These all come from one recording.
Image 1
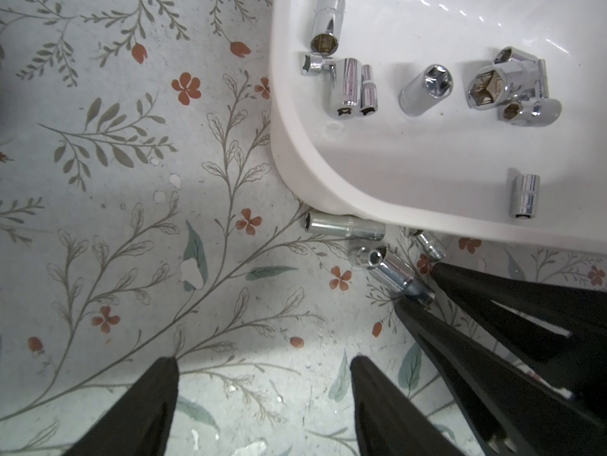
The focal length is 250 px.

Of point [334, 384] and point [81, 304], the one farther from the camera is point [334, 384].
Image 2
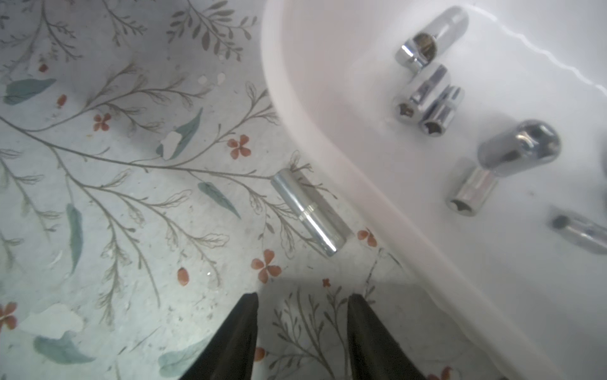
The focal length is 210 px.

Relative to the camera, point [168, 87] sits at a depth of 14 cm.
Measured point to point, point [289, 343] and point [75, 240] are 13 cm apart.
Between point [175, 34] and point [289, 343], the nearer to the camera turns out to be point [289, 343].
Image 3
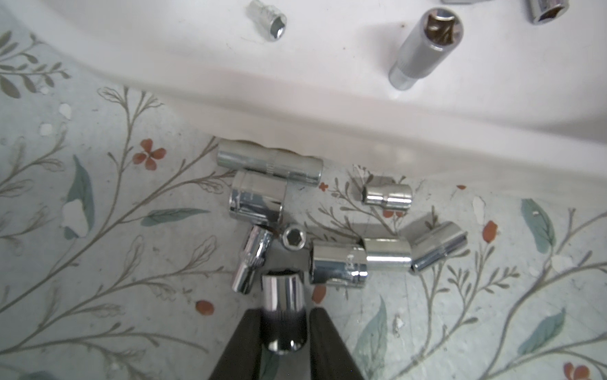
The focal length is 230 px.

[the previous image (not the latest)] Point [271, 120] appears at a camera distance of 13 cm.
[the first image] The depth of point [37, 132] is 11 cm.
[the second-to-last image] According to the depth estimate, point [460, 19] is 12 cm from the camera.
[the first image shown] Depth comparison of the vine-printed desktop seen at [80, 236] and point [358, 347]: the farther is point [358, 347].
